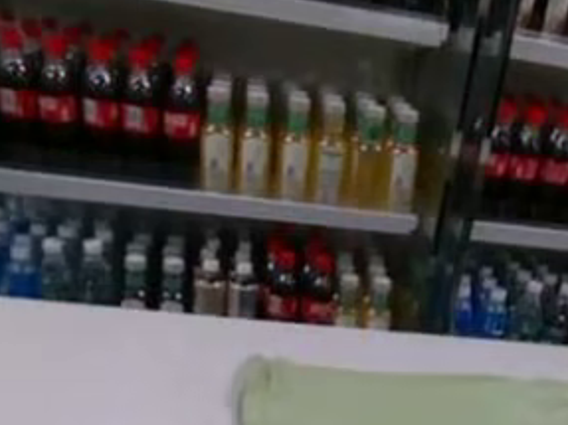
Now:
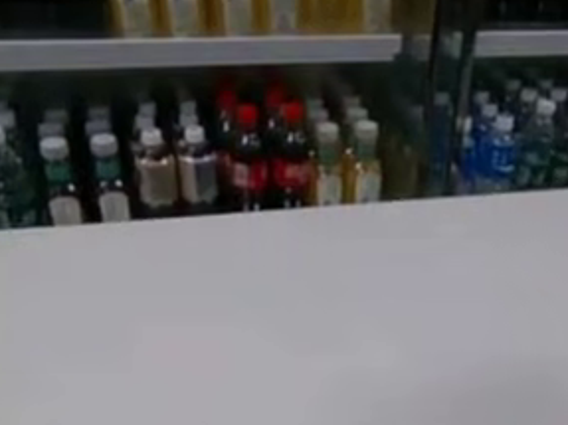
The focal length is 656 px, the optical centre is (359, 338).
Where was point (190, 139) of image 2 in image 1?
[240, 271]
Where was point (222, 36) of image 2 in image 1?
[278, 200]
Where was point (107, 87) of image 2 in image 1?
[185, 224]
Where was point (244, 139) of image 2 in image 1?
[282, 277]
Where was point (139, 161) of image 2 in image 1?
[197, 281]
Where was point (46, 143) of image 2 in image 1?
[130, 257]
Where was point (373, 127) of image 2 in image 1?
[387, 282]
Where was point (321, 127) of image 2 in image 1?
[346, 277]
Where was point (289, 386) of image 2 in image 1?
[228, 402]
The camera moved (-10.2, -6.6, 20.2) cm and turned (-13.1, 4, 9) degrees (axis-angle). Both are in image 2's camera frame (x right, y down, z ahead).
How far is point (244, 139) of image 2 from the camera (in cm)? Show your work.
Match in image 1: (282, 277)
Lens distortion: small
Corrected for the turn = (282, 277) rotated by (13.1, -4, -9) degrees = (209, 136)
Disparity in x = 209 - 244 = -35 px
Pixels from centre = 209 - 359 = -150 px
Depth = (focal length * move right - pixels from centre * move ahead) / disparity = (656 * (-10.2) - (-150) * 20.2) / (-35) = (-6691.2 - (-3030)) / (-35) = -3661.2 / (-35) = 104.6 cm
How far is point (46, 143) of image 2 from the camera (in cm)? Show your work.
Match in image 1: (130, 257)
Lens distortion: small
Corrected for the turn = (130, 257) rotated by (13.1, -4, -9) degrees = (41, 138)
Disparity in x = 41 - 46 = -5 px, too small to triangulate
Depth by eye ~ 98.8 cm
